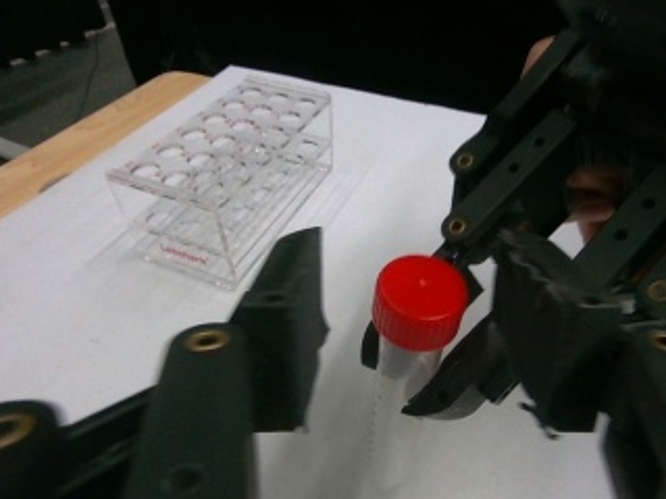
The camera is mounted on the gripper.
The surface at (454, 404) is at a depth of 0.118 m.
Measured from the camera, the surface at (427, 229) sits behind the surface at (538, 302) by 0.271 m.
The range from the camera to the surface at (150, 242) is 0.346 m.
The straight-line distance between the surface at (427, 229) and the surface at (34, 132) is 1.773 m.
